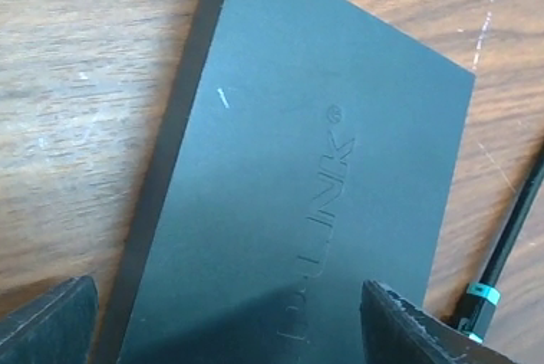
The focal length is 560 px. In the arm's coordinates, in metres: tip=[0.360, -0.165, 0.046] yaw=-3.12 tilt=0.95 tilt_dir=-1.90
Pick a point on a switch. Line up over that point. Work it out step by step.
Switch: pixel (292, 168)
Where the gripper would land: (214, 289)
Offset right in the image ~ 0.025 m
Offset up in the image ~ 0.034 m
Image right, in the arm's axes = (cos(yaw), sin(yaw)) = (cos(-3.12), sin(-3.12)) = (-1.000, -0.022)
Image up, in the arm's axes = (-sin(yaw), cos(yaw)) = (0.022, -1.000)
Move = offset right * image right + offset up * image up = 0.025 * (-1.000, -0.022) + 0.034 * (0.022, -1.000) = (-0.024, -0.035) m
New position = tip + move = (0.360, -0.165) + (-0.024, -0.035) = (0.336, -0.200) m
Length of the move = sqrt((-0.024)**2 + (-0.035)**2) = 0.042 m
Lined up before moving (within 0.02 m)? 0.042 >= 0.02, so no
